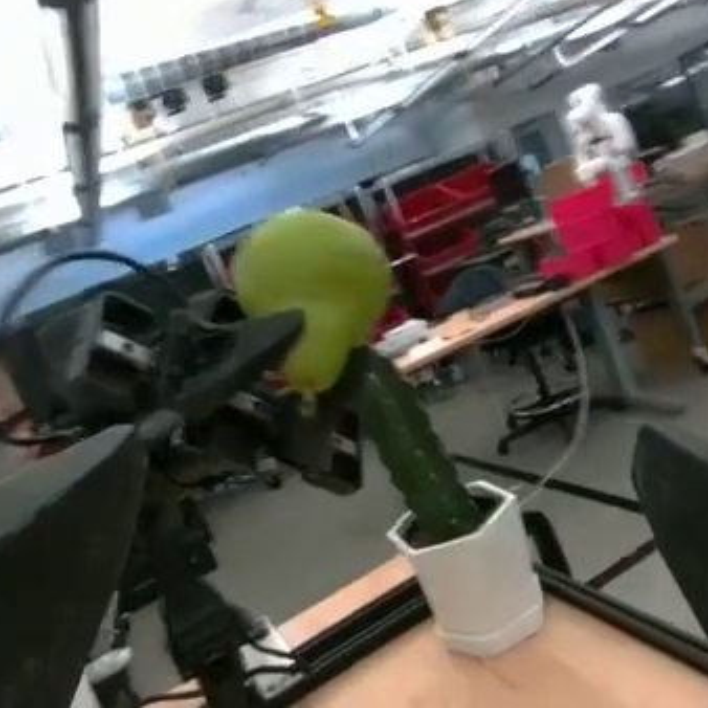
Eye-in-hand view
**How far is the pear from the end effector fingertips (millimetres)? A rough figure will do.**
About 221 mm.

